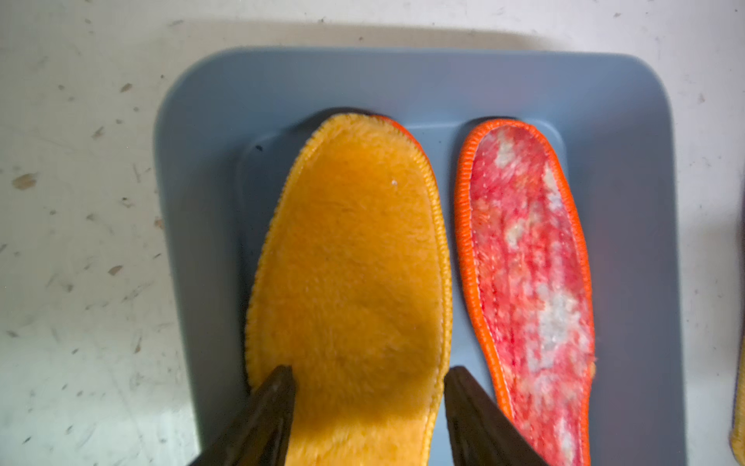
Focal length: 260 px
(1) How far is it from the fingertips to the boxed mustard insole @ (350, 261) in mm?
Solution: 41
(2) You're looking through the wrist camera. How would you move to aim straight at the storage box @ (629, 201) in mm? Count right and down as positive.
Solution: [115, -47]
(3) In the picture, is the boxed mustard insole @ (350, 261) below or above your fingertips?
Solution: above
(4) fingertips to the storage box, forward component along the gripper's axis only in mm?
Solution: 46
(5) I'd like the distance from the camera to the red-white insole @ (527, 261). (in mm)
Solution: 123
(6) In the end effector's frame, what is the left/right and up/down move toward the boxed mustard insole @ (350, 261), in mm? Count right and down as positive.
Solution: [-8, -31]
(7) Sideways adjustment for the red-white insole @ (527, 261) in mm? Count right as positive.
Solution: 74
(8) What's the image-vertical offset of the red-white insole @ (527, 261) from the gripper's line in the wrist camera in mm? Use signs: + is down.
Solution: -20
